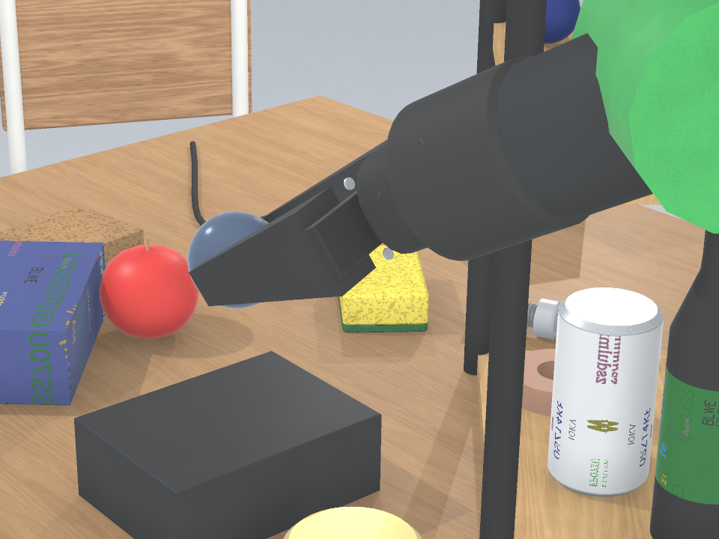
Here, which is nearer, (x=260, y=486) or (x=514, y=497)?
(x=514, y=497)

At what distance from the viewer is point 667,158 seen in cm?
50.0

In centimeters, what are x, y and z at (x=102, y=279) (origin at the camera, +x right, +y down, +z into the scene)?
(-20.1, 0.8, 126.6)

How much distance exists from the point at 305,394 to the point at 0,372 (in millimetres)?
243

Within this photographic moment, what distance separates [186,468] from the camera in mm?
987

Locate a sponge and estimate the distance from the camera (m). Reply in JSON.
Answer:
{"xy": [387, 296], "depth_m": 1.291}

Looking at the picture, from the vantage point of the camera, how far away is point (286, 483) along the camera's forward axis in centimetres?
101.7

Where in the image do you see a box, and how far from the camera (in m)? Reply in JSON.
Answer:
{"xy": [228, 454], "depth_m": 1.003}

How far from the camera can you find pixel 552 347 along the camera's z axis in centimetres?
128.2

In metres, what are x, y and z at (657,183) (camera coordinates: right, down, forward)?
(0.093, -0.027, 0.503)

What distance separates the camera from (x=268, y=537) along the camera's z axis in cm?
102.3

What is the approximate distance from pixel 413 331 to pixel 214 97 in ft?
4.975

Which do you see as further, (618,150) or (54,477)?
(54,477)

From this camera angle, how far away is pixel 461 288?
138.5 cm

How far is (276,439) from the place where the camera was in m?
1.021

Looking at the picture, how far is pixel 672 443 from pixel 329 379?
0.340 meters

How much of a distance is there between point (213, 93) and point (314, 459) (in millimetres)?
1786

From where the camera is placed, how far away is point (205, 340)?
1.284 metres

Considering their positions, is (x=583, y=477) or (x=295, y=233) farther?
(x=583, y=477)
